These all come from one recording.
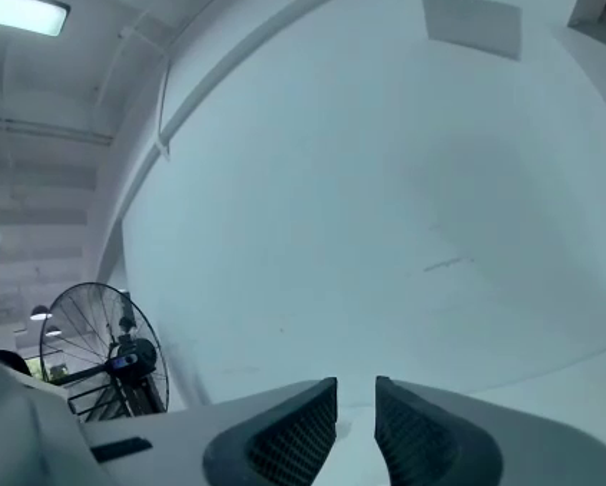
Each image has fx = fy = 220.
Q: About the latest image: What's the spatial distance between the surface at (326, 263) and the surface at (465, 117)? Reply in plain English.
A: I'd say 46cm.
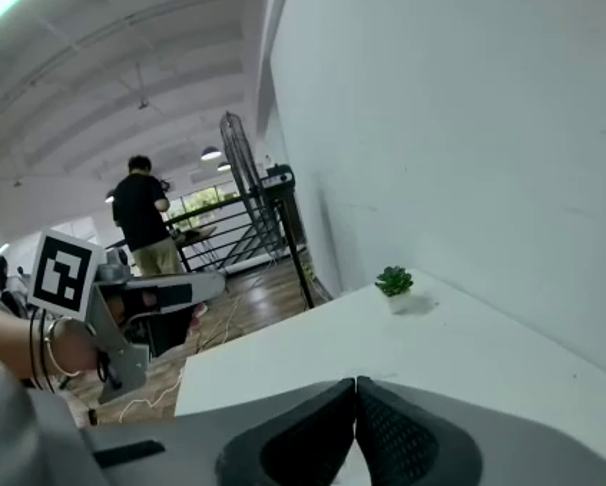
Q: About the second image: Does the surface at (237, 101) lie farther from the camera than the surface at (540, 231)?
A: Yes
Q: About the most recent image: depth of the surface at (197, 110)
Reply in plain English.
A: Estimated at 426cm.
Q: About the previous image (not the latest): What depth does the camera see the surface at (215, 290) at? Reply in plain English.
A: The camera is 79cm from the surface at (215, 290).
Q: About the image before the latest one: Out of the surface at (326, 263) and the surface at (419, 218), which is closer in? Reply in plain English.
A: The surface at (419, 218) is in front.
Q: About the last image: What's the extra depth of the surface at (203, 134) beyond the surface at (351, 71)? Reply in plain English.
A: 400cm, approximately.
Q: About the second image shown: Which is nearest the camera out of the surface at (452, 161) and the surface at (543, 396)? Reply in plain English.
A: The surface at (543, 396) sits closer.
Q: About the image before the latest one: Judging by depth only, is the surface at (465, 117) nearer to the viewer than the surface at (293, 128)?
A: Yes
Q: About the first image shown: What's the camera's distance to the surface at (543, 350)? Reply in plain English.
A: Approximately 22cm.
